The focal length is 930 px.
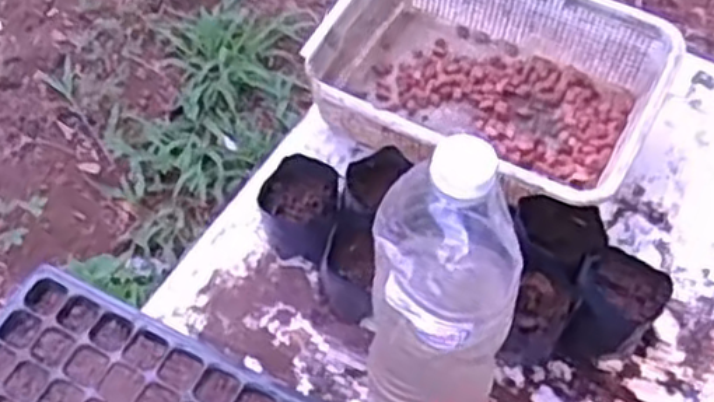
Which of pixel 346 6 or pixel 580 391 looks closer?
pixel 580 391

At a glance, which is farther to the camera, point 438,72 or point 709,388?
point 438,72

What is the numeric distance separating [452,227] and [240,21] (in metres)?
1.56

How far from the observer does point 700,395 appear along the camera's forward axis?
734 millimetres

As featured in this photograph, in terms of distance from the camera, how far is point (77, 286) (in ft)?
2.36

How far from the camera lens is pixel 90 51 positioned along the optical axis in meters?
1.82

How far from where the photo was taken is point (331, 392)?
2.369 feet

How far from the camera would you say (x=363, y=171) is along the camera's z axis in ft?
2.58

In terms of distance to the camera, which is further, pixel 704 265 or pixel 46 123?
pixel 46 123

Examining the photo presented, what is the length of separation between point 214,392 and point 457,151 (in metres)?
0.31

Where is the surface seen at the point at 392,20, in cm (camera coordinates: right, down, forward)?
(3.6, -18.4, 95.1)

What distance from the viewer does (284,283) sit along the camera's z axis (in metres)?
0.77

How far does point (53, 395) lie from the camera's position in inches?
26.28

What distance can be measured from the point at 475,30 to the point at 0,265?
97.3 cm

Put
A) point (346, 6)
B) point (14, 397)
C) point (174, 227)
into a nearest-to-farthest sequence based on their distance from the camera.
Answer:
1. point (14, 397)
2. point (346, 6)
3. point (174, 227)

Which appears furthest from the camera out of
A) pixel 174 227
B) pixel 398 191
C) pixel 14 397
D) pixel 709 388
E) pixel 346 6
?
pixel 174 227

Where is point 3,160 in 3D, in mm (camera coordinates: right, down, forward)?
(-649, -75, 1665)

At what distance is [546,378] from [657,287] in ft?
0.36

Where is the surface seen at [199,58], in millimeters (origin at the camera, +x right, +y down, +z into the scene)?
(-320, -290, 1868)

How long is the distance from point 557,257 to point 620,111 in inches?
8.06

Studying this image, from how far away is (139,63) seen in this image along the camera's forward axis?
182.0cm

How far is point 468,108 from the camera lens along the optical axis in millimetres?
874

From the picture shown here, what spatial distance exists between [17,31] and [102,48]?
0.25 m
